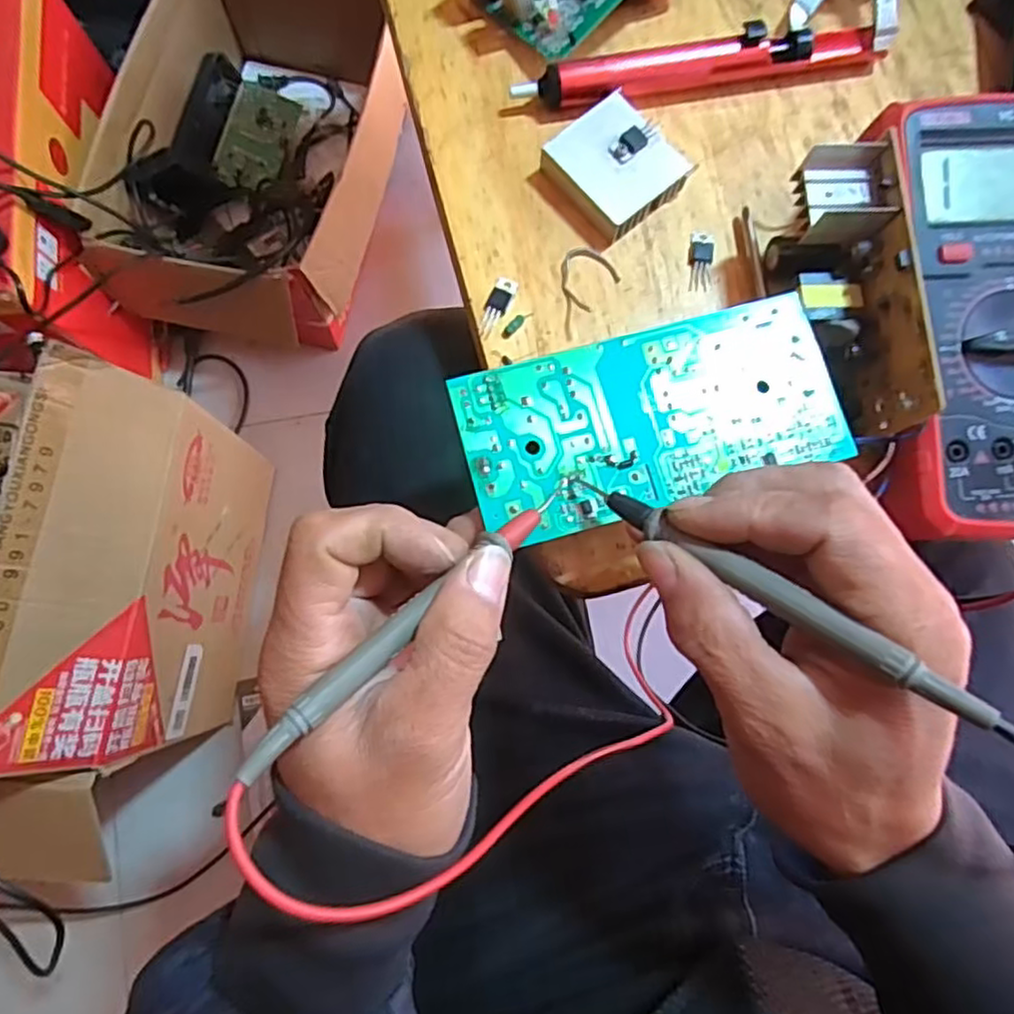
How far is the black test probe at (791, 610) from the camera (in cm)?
22.1
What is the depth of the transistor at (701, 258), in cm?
32.8
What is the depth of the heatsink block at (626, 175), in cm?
32.5
